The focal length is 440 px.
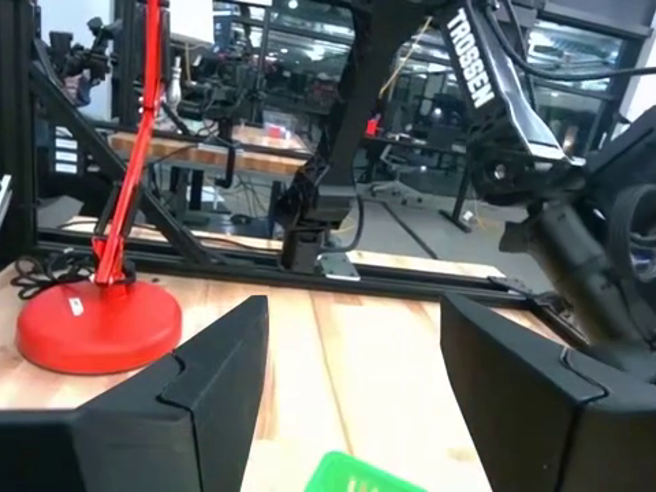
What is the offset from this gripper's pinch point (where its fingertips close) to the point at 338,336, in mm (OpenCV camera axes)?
(3, 88, 410)

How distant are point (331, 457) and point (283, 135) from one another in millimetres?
1868

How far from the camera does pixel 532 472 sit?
0.231 ft

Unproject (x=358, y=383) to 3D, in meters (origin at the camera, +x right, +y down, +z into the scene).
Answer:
(0.030, 0.135, 0.441)

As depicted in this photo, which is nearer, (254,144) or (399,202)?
(254,144)

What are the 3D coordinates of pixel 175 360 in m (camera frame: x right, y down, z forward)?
(-0.025, 0.019, 0.073)

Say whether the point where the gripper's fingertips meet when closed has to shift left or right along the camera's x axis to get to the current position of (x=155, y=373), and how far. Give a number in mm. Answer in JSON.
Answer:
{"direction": "left", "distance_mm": 36}

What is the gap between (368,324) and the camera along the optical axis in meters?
0.558

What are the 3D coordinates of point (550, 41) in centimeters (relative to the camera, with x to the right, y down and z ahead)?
(235.4, -216.6, 469.4)

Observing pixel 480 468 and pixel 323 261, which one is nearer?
pixel 480 468

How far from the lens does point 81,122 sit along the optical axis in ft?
1.659

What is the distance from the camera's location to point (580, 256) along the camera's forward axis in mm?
312

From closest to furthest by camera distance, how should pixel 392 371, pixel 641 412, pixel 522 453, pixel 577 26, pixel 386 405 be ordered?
pixel 641 412 < pixel 522 453 < pixel 386 405 < pixel 392 371 < pixel 577 26

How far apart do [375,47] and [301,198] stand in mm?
199

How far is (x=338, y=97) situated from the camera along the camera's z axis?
0.518 m

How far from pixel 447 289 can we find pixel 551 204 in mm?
353

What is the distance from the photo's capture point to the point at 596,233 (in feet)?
1.042

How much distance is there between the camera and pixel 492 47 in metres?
0.374

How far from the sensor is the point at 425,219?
436.4 centimetres

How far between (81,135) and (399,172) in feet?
14.443

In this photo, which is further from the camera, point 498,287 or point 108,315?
point 498,287

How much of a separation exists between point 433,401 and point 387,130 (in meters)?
4.173

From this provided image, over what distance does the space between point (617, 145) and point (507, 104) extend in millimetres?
83

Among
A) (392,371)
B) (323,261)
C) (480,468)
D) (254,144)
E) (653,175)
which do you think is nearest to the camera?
(653,175)

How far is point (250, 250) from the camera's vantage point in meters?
0.668

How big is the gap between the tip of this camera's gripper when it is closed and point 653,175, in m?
0.273

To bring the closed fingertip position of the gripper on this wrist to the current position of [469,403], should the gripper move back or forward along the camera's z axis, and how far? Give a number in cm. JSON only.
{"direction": "back", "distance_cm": 1.9}
